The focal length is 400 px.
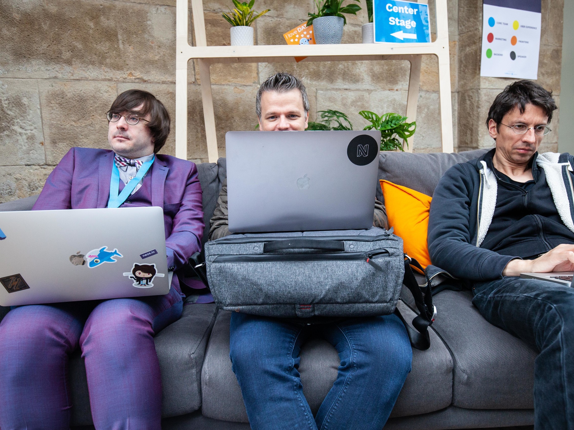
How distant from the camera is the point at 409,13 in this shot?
6.25 ft

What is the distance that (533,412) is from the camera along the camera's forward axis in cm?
99

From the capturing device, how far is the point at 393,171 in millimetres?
1604

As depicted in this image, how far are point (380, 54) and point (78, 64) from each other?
5.09 ft

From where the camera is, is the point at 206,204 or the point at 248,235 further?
the point at 206,204

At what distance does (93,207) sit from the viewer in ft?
4.01

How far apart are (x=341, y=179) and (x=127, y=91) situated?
0.83 meters

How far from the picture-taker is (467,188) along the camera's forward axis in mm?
1356

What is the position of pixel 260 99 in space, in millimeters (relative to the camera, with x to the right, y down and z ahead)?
(-93, -407, 1392)

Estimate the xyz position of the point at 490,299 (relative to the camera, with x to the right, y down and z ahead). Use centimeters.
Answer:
(55, 23, 106)

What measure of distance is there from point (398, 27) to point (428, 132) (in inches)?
42.0

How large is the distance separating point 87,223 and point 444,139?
1.67m

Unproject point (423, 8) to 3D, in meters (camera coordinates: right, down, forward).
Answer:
(0.67, -1.01, 1.93)

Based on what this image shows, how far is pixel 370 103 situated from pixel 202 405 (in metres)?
2.18

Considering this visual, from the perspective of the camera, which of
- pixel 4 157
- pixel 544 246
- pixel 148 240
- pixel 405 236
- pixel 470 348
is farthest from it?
pixel 4 157

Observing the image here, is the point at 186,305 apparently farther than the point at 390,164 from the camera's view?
No

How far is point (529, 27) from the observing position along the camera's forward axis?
261 cm

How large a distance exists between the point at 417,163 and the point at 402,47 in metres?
0.61

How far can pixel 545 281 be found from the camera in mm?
984

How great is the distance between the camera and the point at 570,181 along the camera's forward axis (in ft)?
4.19

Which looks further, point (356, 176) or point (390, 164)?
point (390, 164)

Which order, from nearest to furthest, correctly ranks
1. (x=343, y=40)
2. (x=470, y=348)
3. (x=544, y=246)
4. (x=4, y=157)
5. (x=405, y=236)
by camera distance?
(x=470, y=348)
(x=544, y=246)
(x=405, y=236)
(x=4, y=157)
(x=343, y=40)

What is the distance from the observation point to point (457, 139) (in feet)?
9.39
